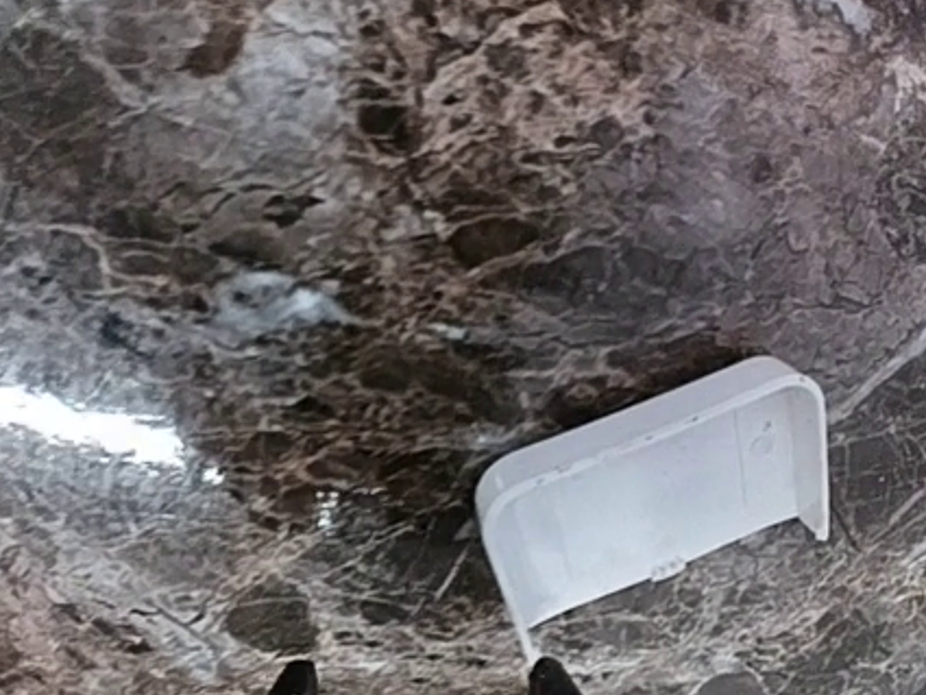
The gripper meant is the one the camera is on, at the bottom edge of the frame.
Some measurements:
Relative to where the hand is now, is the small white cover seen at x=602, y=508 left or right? right
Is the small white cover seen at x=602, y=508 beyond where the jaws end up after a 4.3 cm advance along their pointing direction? No.
